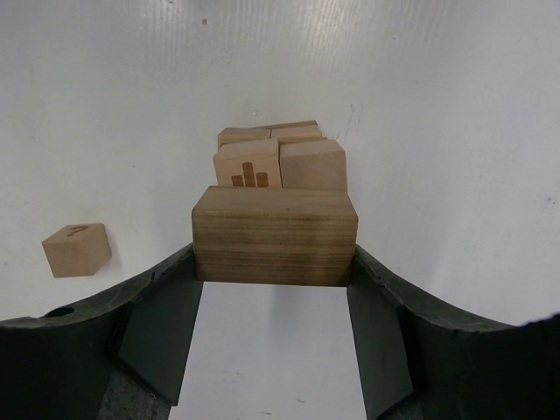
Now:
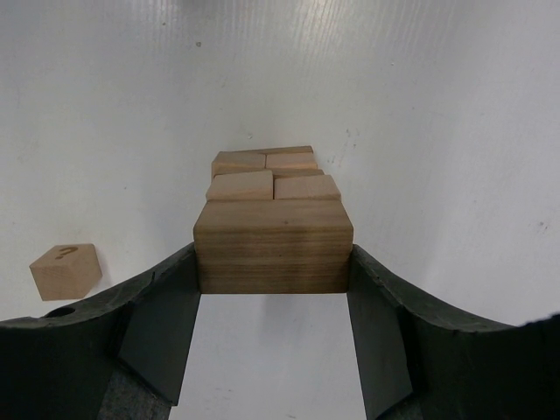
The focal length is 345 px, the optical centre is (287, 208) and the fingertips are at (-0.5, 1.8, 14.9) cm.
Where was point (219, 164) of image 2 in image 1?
[225, 136]
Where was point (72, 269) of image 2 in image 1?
[83, 246]
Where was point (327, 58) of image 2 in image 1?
[330, 33]
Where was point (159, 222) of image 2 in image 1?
[167, 201]
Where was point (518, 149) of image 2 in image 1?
[523, 122]
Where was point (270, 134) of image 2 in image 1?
[276, 110]
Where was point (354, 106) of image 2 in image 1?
[358, 80]
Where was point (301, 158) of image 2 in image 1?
[306, 129]
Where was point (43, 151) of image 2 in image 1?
[54, 131]
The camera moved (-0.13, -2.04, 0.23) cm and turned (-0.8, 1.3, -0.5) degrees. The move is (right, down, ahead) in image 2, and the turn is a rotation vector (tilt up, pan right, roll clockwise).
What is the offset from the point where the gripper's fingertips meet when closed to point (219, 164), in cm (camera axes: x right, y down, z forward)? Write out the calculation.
Same point in image 1: (225, 136)
Lens distortion: small
With the camera's turn undone = (225, 136) rotated by (0.8, -1.3, 0.5) degrees = (217, 130)
Parallax in y = 130 − 164 = -34 px
Pixels from centre = 130 − 208 = -78 px
Depth = (focal length × move down − pixels from centre × move ahead) ÷ parallax = (345 × (-2.04) − (-78) × 0.23) ÷ (-34) = (-703.8 − (-17.94)) ÷ (-34) = -685.86 ÷ (-34) = 20.2 cm
Right of the camera = (x − centre x) × depth ÷ focal length = (219 − 287) × 20.2 ÷ 345 = -4.0 cm
Down from the camera = (y − centre y) × depth ÷ focal length = (164 − 208) × 20.2 ÷ 345 = -2.6 cm
Offset = (right, down, depth) − fingertips = (-4.0, -2.6, 20.2) − (-0.5, 1.8, 14.9) = (-3.5, -4.4, 5.3) cm
Between the fingers? no
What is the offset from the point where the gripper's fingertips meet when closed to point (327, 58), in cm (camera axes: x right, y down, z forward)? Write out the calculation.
Same point in image 1: (330, 33)
Lens distortion: small
With the camera's turn undone = (330, 33) rotated by (0.8, -1.3, 0.5) degrees = (324, 28)
Parallax in y = 28 − 58 = -30 px
Pixels from centre = 28 − 208 = -180 px
Depth = (focal length × move down − pixels from centre × move ahead) ÷ parallax = (345 × (-2.04) − (-180) × 0.23) ÷ (-30) = (-703.8 − (-41.4)) ÷ (-30) = -662.4 ÷ (-30) = 22.1 cm
Right of the camera = (x − centre x) × depth ÷ focal length = (327 − 287) × 22.1 ÷ 345 = 2.6 cm
Down from the camera = (y − centre y) × depth ÷ focal length = (58 − 208) × 22.1 ÷ 345 = -9.6 cm
Offset = (right, down, depth) − fingertips = (2.6, -9.6, 22.1) − (-0.5, 1.8, 14.9) = (3.1, -11.4, 7.2) cm
Between the fingers? no
